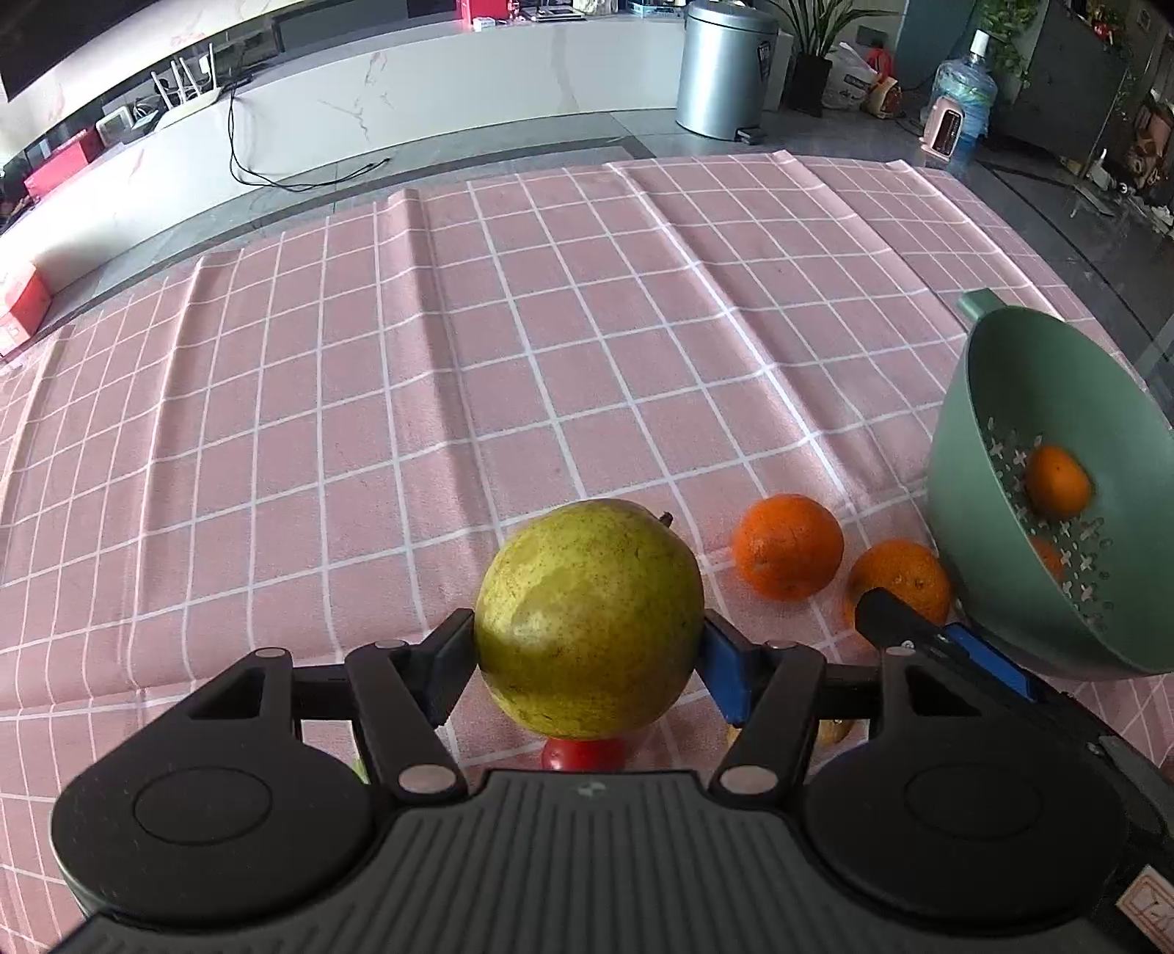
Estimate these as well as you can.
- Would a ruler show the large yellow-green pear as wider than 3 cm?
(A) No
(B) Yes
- (B) Yes
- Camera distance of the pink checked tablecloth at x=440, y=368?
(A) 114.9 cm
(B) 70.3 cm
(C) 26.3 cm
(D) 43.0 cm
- (C) 26.3 cm
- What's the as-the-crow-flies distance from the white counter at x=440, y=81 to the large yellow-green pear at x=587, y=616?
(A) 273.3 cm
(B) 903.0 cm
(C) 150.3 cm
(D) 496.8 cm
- (C) 150.3 cm
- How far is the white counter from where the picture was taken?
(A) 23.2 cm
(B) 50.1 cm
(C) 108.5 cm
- (C) 108.5 cm
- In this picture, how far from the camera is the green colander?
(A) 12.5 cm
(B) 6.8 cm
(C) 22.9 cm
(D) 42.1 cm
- (C) 22.9 cm
